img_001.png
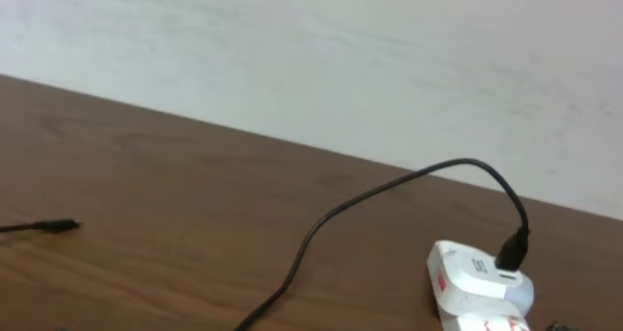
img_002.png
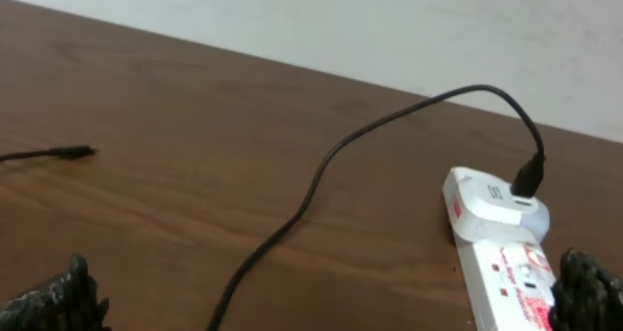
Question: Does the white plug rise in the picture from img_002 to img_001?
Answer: no

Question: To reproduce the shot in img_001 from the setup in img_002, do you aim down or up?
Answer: up

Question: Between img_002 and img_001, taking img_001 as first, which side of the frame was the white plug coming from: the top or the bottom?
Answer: the bottom

